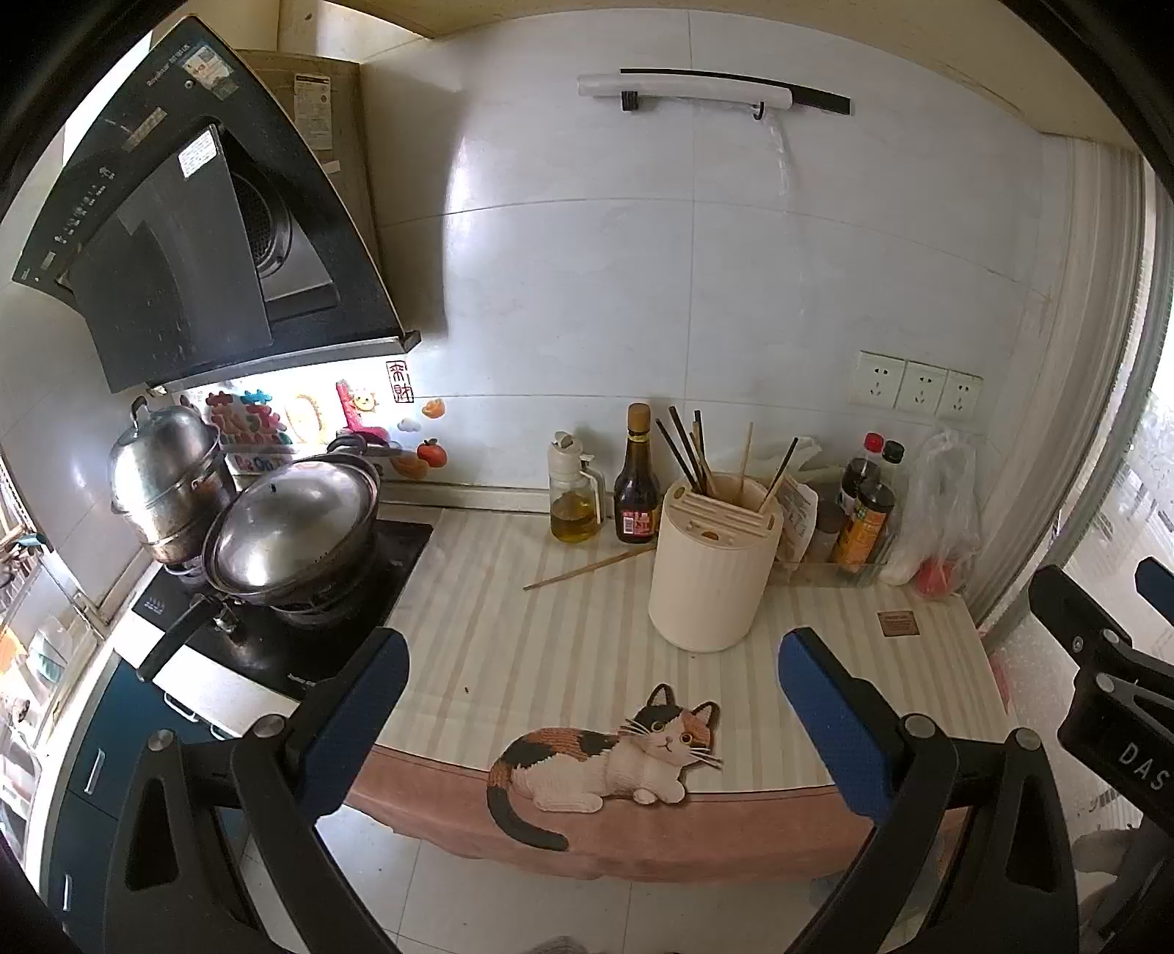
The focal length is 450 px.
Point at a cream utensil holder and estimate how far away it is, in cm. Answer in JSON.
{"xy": [711, 561], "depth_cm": 49.1}
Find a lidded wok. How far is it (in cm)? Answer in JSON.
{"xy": [293, 535], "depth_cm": 58.9}
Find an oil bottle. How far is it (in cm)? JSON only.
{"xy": [574, 500], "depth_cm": 73.2}
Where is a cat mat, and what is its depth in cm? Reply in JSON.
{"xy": [608, 756], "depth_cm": 49.3}
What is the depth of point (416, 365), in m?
0.690
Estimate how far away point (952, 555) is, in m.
0.588
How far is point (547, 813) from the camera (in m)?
0.434
